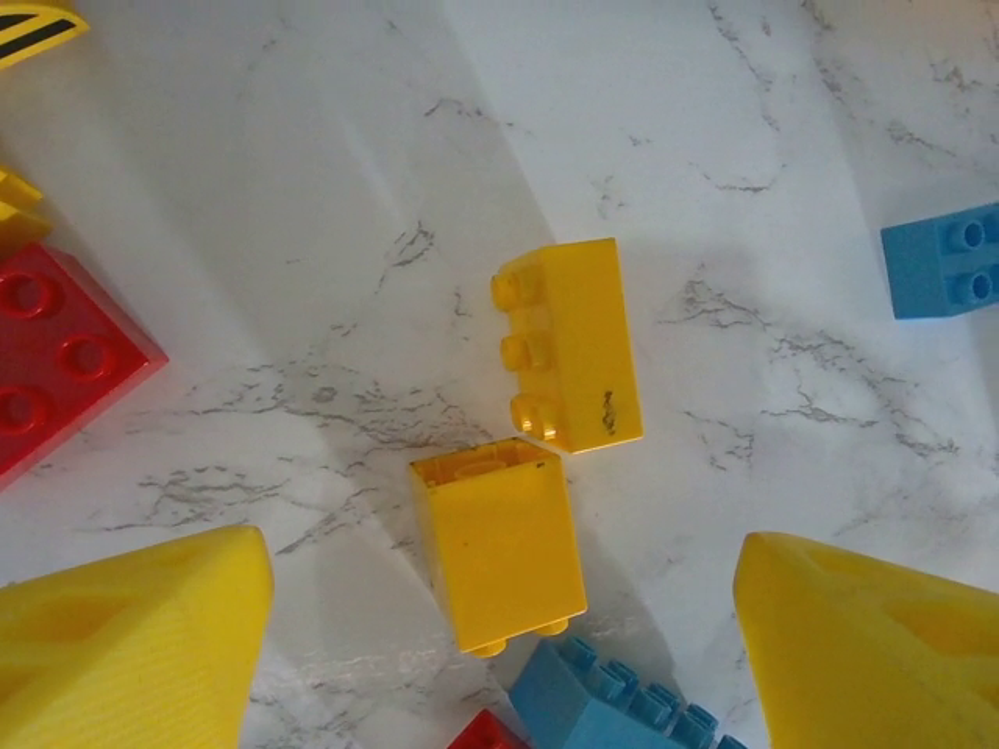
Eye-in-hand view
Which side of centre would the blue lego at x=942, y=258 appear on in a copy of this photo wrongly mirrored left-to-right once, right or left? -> left
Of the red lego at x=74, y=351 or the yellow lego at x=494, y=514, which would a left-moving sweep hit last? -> the red lego
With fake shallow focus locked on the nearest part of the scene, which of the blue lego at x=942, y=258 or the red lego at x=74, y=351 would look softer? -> the blue lego
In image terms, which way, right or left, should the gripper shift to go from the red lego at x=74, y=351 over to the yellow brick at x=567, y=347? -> right
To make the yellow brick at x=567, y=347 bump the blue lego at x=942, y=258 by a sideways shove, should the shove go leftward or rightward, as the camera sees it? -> rightward
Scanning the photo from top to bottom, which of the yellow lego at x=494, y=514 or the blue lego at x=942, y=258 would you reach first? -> the blue lego
